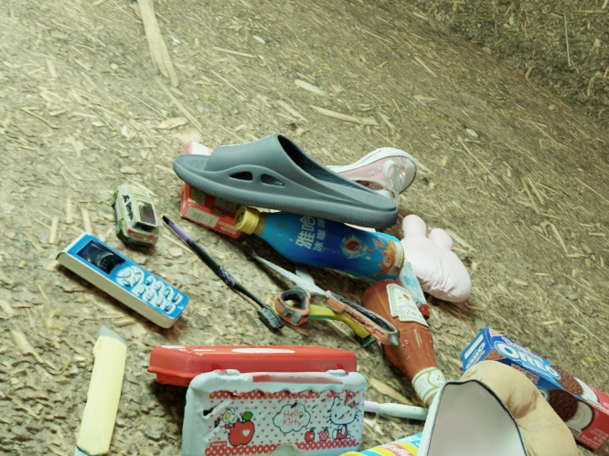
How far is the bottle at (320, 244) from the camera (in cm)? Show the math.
Opposite edges: (236, 222), (403, 263)
True size across the line of sight ≈ 20.8 cm
Size in pixels = √((403 − 236)² + (263 − 222)²) = 172 px
Focal length ≈ 840 px
Distance from the camera = focal length × true size ÷ size in pixels = 840 × 20.8 ÷ 172 = 101.6 cm
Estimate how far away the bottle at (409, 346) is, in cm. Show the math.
Opposite edges: (377, 281), (430, 404)
True size across the line of sight ≈ 15.0 cm
Size in pixels = √((430 − 377)² + (404 − 281)²) = 134 px
Distance from the camera = focal length × true size ÷ size in pixels = 840 × 15.0 ÷ 134 = 94.0 cm
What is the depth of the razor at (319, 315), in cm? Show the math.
Opposite edges: (274, 307), (374, 338)
True size across the line of sight ≈ 11.7 cm
Size in pixels = √((374 − 274)² + (338 − 307)²) = 105 px
Distance from the camera = focal length × true size ÷ size in pixels = 840 × 11.7 ÷ 105 = 93.6 cm
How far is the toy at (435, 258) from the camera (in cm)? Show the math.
Opposite edges: (411, 214), (457, 303)
True size across the line of sight ≈ 14.1 cm
Size in pixels = √((457 − 411)² + (303 − 214)²) = 100 px
Distance from the camera = focal length × true size ÷ size in pixels = 840 × 14.1 ÷ 100 = 118.4 cm
